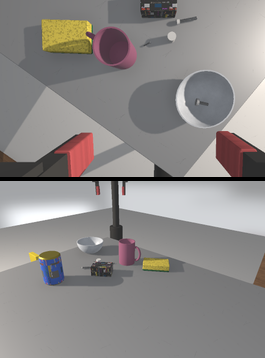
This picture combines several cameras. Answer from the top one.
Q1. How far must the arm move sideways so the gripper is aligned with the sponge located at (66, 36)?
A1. 206 millimetres to the left.

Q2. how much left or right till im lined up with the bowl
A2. 137 millimetres to the right.

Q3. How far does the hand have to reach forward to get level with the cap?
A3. 248 millimetres.

